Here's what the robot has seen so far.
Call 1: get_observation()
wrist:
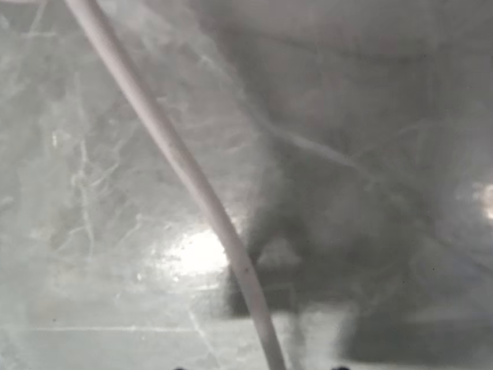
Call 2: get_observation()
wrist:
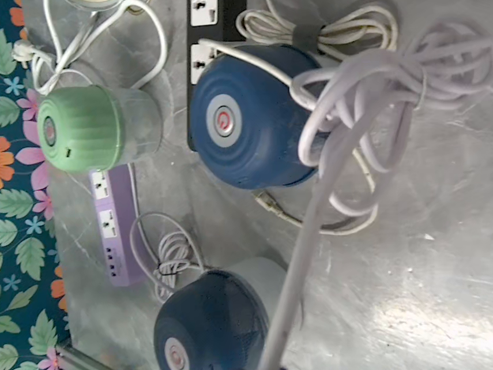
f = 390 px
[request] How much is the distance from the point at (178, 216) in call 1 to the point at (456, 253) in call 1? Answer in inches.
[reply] 2.6
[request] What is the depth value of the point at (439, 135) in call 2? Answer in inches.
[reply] 10.2
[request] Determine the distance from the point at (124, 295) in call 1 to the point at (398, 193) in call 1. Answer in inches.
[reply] 3.2
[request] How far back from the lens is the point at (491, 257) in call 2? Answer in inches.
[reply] 9.8
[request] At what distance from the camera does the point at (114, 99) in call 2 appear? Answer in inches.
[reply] 16.4
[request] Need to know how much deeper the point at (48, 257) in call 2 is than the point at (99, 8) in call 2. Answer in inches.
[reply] 13.8
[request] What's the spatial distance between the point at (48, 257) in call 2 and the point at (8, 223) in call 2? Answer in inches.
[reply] 4.0
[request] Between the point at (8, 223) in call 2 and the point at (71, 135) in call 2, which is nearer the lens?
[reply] point at (71, 135) in call 2
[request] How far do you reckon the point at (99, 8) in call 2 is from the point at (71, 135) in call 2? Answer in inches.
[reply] 5.9
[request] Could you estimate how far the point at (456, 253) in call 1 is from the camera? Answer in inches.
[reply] 3.4
